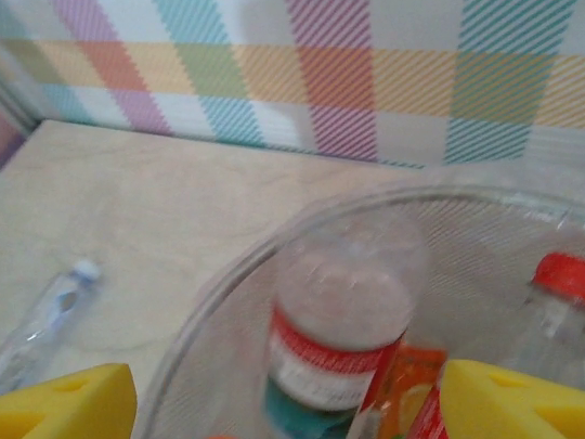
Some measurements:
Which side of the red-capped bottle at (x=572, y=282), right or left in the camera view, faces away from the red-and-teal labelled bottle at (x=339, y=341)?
right
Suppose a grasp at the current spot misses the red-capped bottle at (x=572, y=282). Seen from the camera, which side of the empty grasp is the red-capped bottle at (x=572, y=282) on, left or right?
right
